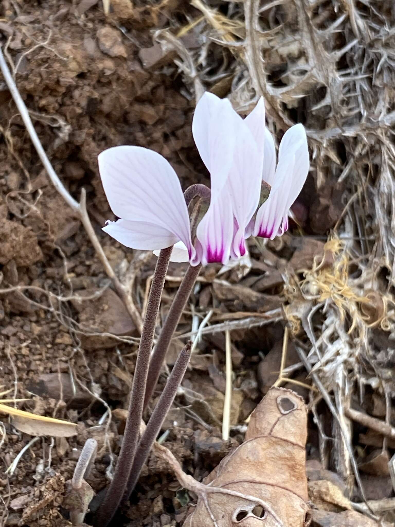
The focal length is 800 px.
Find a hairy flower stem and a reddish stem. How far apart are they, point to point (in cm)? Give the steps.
Hairy flower stem: at (158, 416), depth ~ 12.0 cm
Reddish stem: at (169, 329), depth ~ 12.6 cm
Offset across the image ~ 1.3 cm
Depth offset = 12.6 - 12.0 = 0.6 cm
Distance = sqrt(offset across the image**2 + depth offset**2) = sqrt(1.3**2 + 0.6**2) = 1.4 cm
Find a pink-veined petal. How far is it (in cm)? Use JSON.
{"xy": [245, 183], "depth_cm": 9.9}
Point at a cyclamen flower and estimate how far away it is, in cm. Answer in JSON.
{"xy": [229, 187], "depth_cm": 10.0}
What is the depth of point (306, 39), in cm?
17.5
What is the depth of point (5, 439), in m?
0.134
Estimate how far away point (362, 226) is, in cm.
17.7
